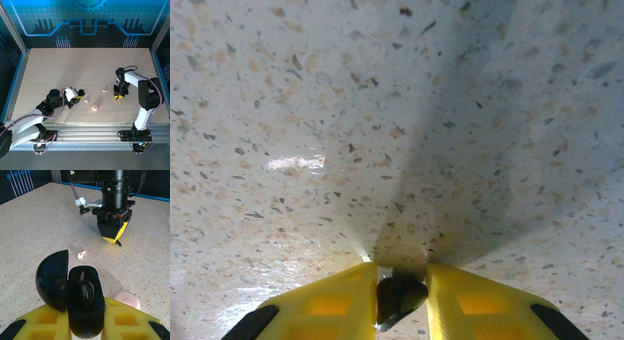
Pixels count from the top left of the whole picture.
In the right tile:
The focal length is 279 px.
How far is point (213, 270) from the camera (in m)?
0.102
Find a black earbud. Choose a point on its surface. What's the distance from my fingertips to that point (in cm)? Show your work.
Where the fingertips would meet: at (402, 275), depth ≈ 9.3 cm
Black earbud: at (398, 298), depth ≈ 9.0 cm
Ahead = object depth - fingertip depth = 9.0 - 9.3 = -0.3 cm
Right of the fingertips ≈ -0.1 cm
Down from the fingertips ≈ 0.6 cm
Total distance = √(ahead² + right² + down²) = √((-0.3)² + (-0.1)² + 0.6²) = 0.7 cm
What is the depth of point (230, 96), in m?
0.063
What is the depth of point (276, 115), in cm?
6.4
